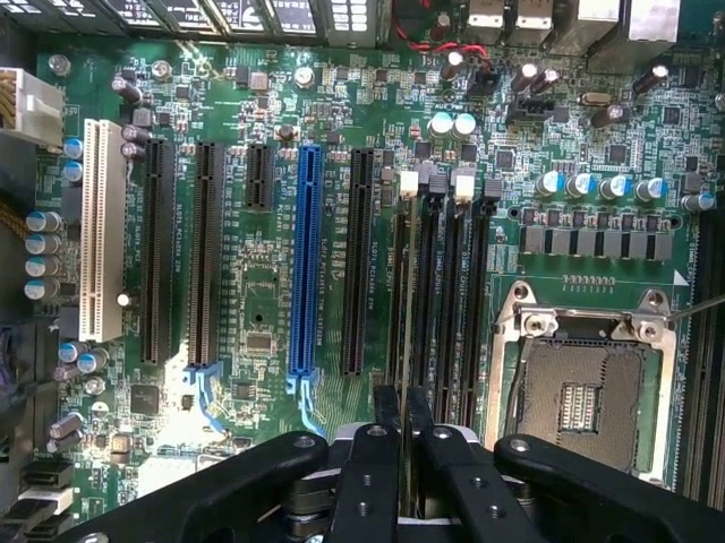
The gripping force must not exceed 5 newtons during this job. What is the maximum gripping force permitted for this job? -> The maximum permitted gripping force is 5 newtons.
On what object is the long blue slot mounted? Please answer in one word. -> Motherboard
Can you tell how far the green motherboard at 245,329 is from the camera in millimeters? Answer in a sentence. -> Measured from the camera, the green motherboard at 245,329 is 184 mm away.
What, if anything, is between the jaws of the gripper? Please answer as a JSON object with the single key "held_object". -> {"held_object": "a thin, flat board seen edge-on"}
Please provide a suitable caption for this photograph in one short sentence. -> A black gripper is positioned over a green computer motherboard with expansion slots and an empty processor socket.
